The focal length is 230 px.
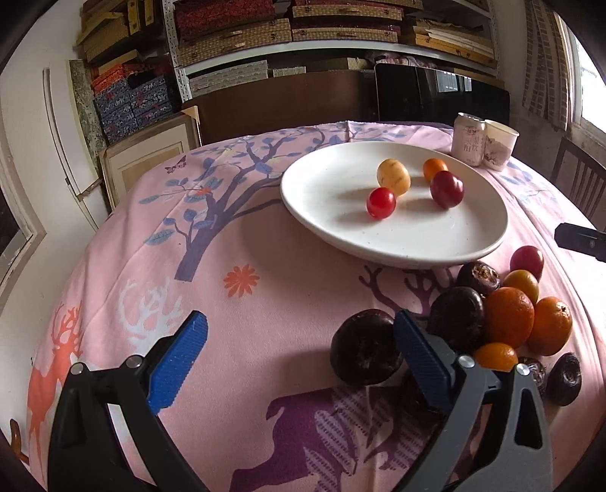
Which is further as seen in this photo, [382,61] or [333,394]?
[382,61]

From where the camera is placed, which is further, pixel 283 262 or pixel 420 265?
pixel 283 262

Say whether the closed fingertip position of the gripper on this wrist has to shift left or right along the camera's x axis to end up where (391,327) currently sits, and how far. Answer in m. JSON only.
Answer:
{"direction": "right", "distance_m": 0.050}

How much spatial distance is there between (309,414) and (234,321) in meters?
0.087

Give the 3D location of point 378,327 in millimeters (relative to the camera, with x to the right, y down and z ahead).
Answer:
(42, 42, 116)

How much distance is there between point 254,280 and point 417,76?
1.201 m

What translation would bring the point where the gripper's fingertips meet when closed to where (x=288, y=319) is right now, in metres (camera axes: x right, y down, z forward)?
(-0.008, 0.015, 0.031)

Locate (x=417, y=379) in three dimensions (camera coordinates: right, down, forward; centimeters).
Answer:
(4.8, 5.3, 7.6)

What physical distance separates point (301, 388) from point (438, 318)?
0.317ft

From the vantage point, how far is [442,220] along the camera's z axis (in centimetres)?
21.0

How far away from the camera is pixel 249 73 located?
0.874 metres

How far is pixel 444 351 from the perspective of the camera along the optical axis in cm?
7.0

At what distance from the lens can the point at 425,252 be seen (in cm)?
18.0

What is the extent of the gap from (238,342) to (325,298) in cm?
7.2

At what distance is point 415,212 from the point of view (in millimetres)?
225

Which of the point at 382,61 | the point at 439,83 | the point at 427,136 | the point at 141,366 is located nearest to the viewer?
the point at 141,366

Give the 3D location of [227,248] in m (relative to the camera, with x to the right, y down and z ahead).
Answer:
(-0.072, -0.001, 0.225)

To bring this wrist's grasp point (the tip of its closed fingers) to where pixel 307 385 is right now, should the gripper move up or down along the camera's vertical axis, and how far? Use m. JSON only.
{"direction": "down", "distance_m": 0.048}

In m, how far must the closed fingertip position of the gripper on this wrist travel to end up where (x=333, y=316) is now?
0.039

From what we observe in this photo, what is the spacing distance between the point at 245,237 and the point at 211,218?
7.0cm

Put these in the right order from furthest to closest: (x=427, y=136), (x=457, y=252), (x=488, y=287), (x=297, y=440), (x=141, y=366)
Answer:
(x=427, y=136) → (x=457, y=252) → (x=488, y=287) → (x=297, y=440) → (x=141, y=366)

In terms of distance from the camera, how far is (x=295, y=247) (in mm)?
213

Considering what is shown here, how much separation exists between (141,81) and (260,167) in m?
1.264

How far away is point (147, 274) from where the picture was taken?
206 mm

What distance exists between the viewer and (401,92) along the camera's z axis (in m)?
0.842

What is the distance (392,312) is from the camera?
0.153m

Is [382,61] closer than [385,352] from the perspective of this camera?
No
